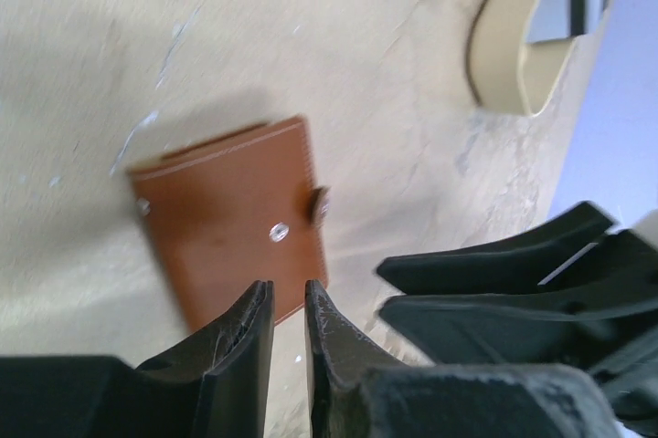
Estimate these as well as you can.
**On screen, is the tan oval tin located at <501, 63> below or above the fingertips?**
In the frame, the tan oval tin located at <501, 63> is above the fingertips.

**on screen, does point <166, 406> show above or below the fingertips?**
In the photo, point <166, 406> is below the fingertips.

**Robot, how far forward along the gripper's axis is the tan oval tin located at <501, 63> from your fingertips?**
The tan oval tin located at <501, 63>: 20.2 cm.

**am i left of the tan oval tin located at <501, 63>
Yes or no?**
yes

